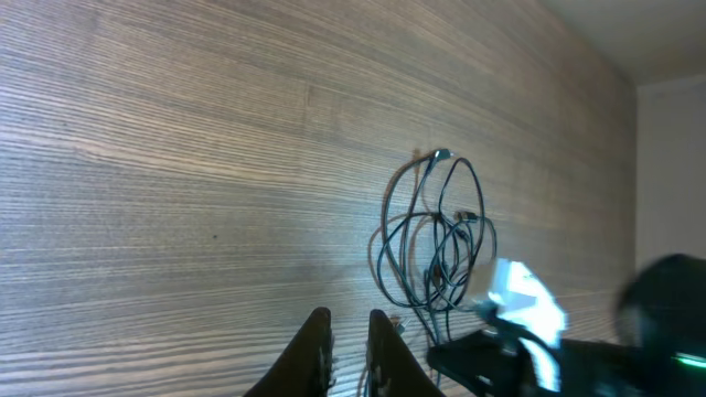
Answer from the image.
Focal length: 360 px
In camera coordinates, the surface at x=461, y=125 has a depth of 47.2 centimeters.
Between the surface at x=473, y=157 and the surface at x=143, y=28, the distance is 39.7 centimeters.
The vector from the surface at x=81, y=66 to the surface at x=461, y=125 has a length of 40.1 centimeters.
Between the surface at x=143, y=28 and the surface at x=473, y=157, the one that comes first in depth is the surface at x=143, y=28.
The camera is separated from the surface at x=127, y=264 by 24.5 centimeters.
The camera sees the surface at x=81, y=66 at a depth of 23.2 centimeters.
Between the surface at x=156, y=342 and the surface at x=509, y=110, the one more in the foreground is the surface at x=156, y=342.
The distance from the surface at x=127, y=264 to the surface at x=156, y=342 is 6.0 centimeters.
